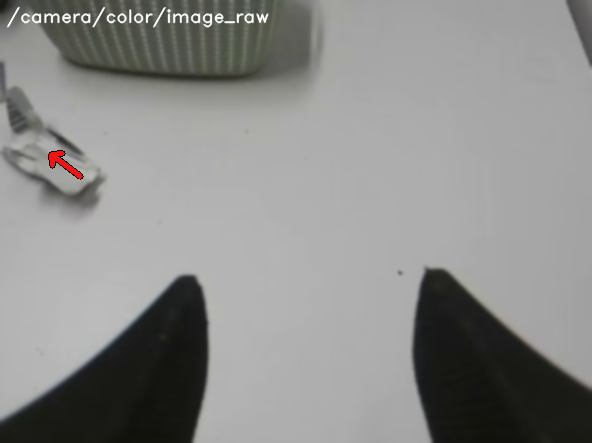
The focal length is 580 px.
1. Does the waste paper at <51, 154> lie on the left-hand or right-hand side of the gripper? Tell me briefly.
My answer: left.
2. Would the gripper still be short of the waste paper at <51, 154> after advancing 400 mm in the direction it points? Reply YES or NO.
NO
